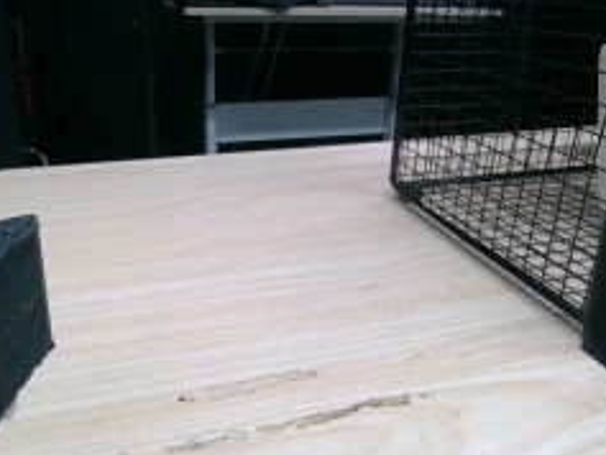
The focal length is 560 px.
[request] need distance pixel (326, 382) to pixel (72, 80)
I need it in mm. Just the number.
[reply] 1682
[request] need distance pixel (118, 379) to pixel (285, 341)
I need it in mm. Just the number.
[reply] 75
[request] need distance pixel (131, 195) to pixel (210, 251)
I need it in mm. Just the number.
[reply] 113
